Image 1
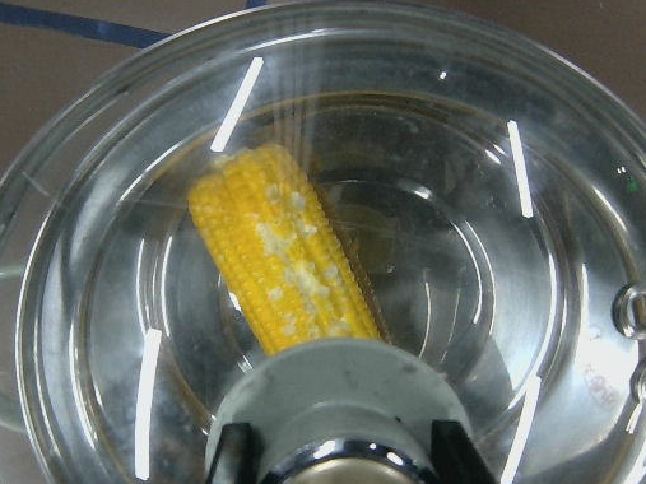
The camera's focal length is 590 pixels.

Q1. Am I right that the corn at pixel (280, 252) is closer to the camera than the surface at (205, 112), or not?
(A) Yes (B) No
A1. (B)

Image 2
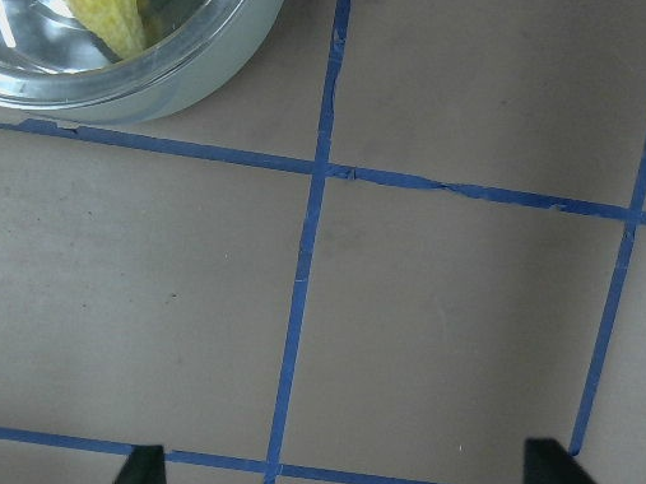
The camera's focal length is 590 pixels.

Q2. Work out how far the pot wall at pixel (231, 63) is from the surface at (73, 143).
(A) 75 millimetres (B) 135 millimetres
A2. (B)

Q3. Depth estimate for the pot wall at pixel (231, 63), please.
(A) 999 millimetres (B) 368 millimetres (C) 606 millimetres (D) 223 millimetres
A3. (B)

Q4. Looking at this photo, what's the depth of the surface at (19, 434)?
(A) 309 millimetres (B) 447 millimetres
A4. (B)

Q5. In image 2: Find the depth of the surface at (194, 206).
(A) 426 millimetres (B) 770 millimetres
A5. (A)

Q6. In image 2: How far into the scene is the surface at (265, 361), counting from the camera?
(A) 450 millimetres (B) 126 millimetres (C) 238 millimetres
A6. (A)

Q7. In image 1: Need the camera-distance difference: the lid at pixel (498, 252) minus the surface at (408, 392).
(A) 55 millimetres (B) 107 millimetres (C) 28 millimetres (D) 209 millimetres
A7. (B)

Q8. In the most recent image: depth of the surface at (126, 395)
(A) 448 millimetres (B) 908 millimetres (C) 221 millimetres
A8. (A)

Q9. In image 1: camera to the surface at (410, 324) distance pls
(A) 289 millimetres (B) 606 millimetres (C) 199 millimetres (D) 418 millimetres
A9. (A)

